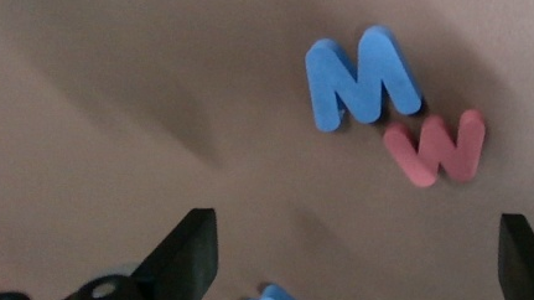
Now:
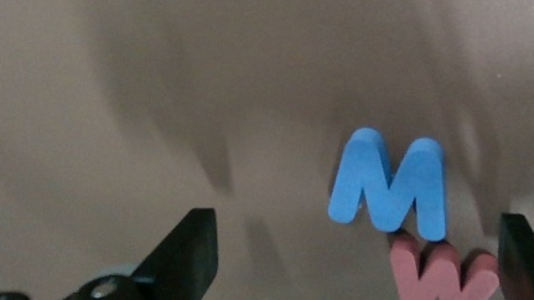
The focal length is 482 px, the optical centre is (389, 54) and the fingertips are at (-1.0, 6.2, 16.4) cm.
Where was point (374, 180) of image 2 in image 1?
[341, 79]
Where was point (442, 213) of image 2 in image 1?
[411, 85]
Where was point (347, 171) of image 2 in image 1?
[316, 82]
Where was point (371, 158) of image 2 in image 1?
[330, 61]
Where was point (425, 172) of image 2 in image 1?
[380, 54]
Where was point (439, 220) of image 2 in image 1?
[410, 92]
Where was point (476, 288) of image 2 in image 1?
[468, 139]
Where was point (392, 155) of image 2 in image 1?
[349, 53]
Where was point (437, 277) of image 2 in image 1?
[432, 145]
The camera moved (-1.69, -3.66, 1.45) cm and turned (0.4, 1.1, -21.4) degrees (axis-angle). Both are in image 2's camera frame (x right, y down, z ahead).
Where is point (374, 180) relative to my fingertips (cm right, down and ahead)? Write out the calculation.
In image 1: (341, 79)
Lens distortion: small
Corrected for the turn = (341, 79) rotated by (-0.4, -1.1, 21.4) degrees = (325, 61)
Disparity in y = 61 - 180 = -119 px
Pixels from centre = 61 - 54 = 7 px
Depth = (focal length · move down - pixels from centre · move ahead) / disparity = (482 · (-3.66) - 7 · 1.45) / (-119) = (-1764.12 - 10.15) / (-119) = -1774.27 / (-119) = 14.9 cm
Right of the camera = (x - centre x) · depth / focal length = (374 - 389) · 14.9 / 482 = -0.5 cm
Down from the camera = (y - centre y) · depth / focal length = (180 - 54) · 14.9 / 482 = 3.9 cm
Offset = (right, down, depth) - fingertips = (-0.5, 3.9, 14.9) - (-1.0, 6.2, 16.4) = (0.5, -2.3, -1.5) cm
Would closing now pinch that exact spot? no
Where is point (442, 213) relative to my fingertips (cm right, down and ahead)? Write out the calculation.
In image 1: (411, 85)
Lens distortion: small
Corrected for the turn = (411, 85) rotated by (-0.4, -1.1, 21.4) degrees = (389, 92)
Disparity in y = 92 - 213 = -121 px
Pixels from centre = 92 - 54 = 38 px
Depth = (focal length · move down - pixels from centre · move ahead) / disparity = (482 · (-3.66) - 38 · 1.45) / (-121) = (-1764.12 - 55.1) / (-121) = -1819.22 / (-121) = 15.0 cm
Right of the camera = (x - centre x) · depth / focal length = (442 - 389) · 15.0 / 482 = 1.6 cm
Down from the camera = (y - centre y) · depth / focal length = (213 - 54) · 15.0 / 482 = 4.9 cm
Offset = (right, down, depth) - fingertips = (1.6, 4.9, 15.0) - (-1.0, 6.2, 16.4) = (2.6, -1.3, -1.4) cm
Would closing now pinch that exact spot? maybe
